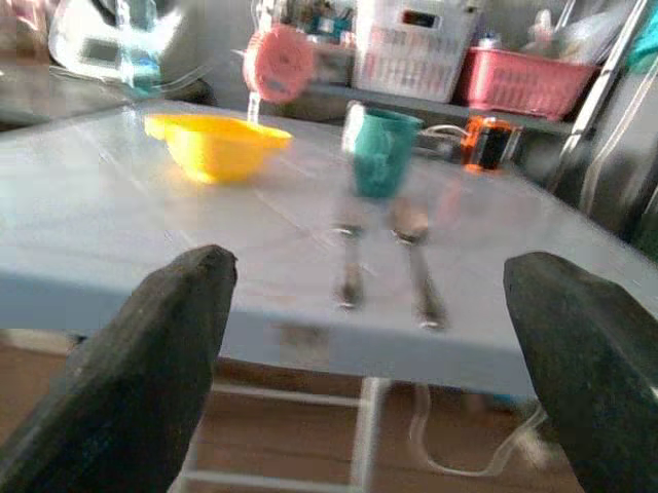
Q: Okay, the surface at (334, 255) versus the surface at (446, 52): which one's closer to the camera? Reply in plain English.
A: the surface at (334, 255)
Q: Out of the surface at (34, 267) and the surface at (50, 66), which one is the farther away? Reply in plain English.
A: It would be the surface at (50, 66).
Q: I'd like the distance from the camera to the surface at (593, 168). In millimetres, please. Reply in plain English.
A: Somewhere near 933 mm.
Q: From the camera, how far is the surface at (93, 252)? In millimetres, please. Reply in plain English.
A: Somewhere near 275 mm.
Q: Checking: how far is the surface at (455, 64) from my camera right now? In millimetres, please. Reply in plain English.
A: It's 905 mm away.
